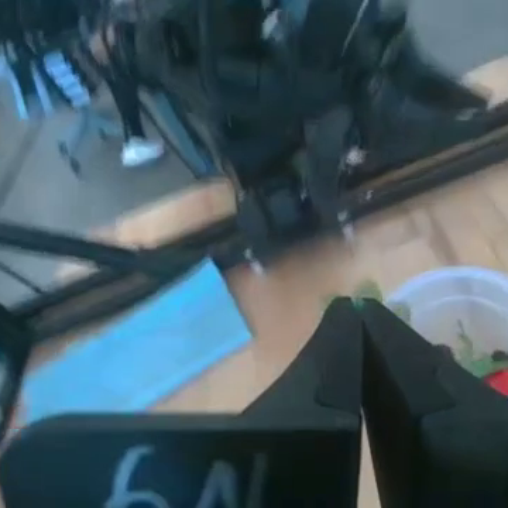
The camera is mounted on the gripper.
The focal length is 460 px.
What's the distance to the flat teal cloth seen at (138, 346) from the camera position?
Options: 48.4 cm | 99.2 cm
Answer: 48.4 cm
